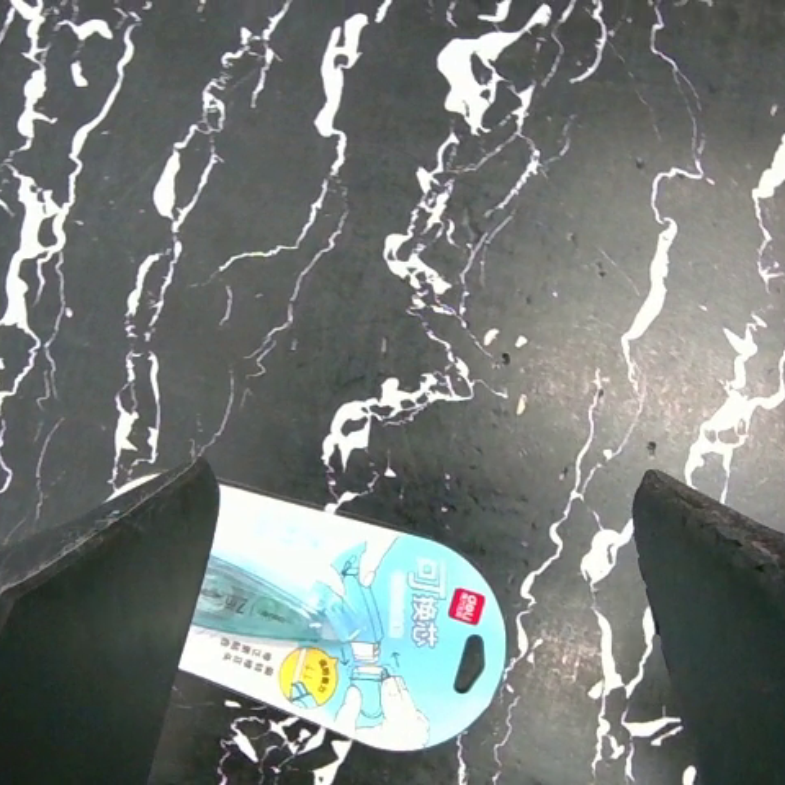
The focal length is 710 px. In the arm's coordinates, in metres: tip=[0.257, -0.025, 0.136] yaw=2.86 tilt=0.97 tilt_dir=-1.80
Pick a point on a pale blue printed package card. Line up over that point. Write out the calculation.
Pale blue printed package card: pixel (344, 614)
Spot straight below the gripper: (449, 475)
Offset right in the picture: about -0.040 m
Offset up in the picture: about -0.053 m
Picture right, in the arm's axes = (cos(yaw), sin(yaw)) = (cos(2.86), sin(2.86)) = (-0.961, 0.278)
Picture up, in the arm's axes = (-sin(yaw), cos(yaw)) = (-0.278, -0.961)
Move = offset right * picture right + offset up * picture up = -0.040 * (-0.961, 0.278) + (-0.053) * (-0.278, -0.961) = (0.053, 0.040) m
Goal = tip + move = (0.257, -0.025) + (0.053, 0.040) = (0.310, 0.015) m
Distance to move = sqrt(0.053^2 + 0.040^2) = 0.066 m
Lined up before moving (within 0.02 m)? 0.066 >= 0.02, so no
